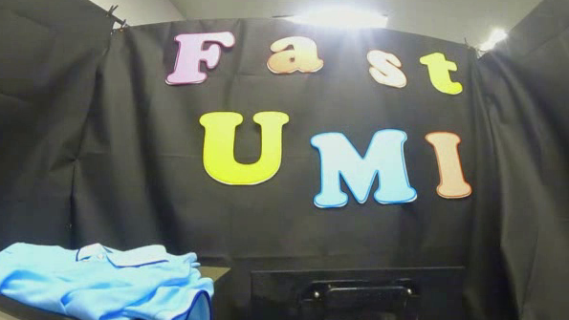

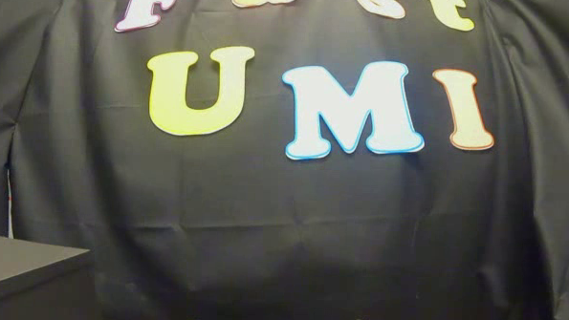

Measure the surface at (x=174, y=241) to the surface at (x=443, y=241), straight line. Approximately 72.3 cm.
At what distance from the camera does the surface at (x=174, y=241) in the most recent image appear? Depth: 76.4 cm.
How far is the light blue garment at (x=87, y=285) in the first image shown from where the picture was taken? Depth: 21.8 cm.
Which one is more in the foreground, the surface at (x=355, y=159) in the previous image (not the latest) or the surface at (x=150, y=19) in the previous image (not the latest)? It's the surface at (x=355, y=159) in the previous image (not the latest).
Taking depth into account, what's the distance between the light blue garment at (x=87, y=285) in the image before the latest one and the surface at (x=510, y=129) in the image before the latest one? My estimate is 147.4 cm.
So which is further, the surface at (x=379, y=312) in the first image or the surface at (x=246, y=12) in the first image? It would be the surface at (x=246, y=12) in the first image.
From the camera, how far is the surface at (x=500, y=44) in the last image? It's roughly 92.0 cm from the lens.
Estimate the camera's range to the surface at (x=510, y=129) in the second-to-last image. 109.1 cm or so.
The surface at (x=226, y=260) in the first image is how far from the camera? It's about 97.7 cm away.
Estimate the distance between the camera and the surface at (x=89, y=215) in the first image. The depth is 93.5 cm.
